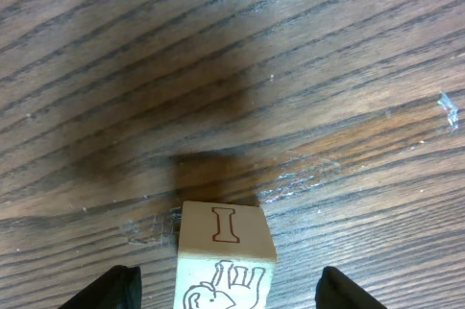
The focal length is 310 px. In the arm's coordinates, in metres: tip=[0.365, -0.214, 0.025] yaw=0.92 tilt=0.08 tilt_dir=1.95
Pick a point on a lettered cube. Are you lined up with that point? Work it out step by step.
Lettered cube: pixel (222, 259)
Where the gripper would land: (215, 283)
Offset right in the image ≈ 0.003 m
Offset up in the image ≈ 0.008 m
Image right, in the arm's axes = (cos(yaw), sin(yaw)) = (cos(0.92), sin(0.92)) = (0.606, 0.796)
Image up, in the arm's axes = (-sin(yaw), cos(yaw)) = (-0.796, 0.606)
Move = offset right · image right + offset up · image up = 0.003 · (0.606, 0.796) + 0.008 · (-0.796, 0.606) = (-0.005, 0.007) m
Target = tip + move = (0.365, -0.214) + (-0.005, 0.007) = (0.360, -0.207) m
Distance to move = √((-0.005)² + 0.007²) = 0.009 m
Lined up (within 0.02 m)? 0.009 < 0.02, so yes
